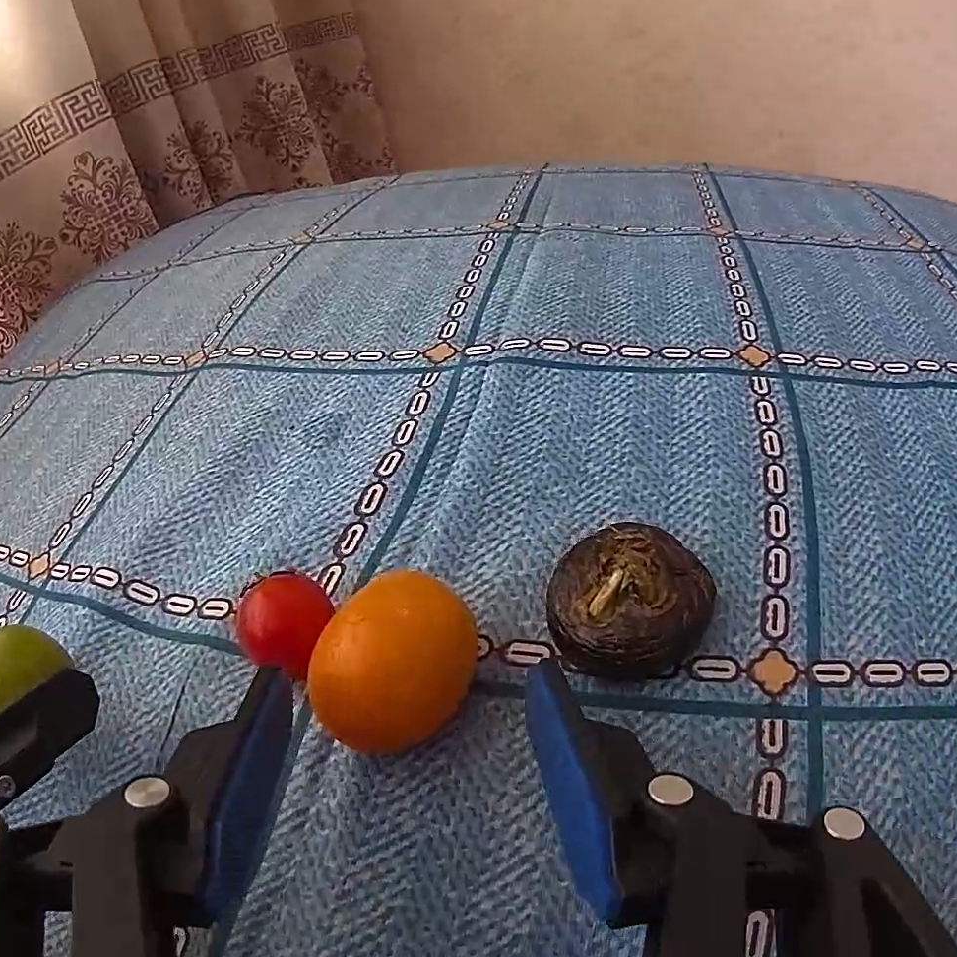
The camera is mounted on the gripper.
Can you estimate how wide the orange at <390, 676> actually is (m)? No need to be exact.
~0.04 meters.
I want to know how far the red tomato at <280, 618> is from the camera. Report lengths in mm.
~150 millimeters.
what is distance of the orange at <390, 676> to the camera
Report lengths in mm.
~126 millimeters.
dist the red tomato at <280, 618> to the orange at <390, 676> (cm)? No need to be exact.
~4 centimeters.
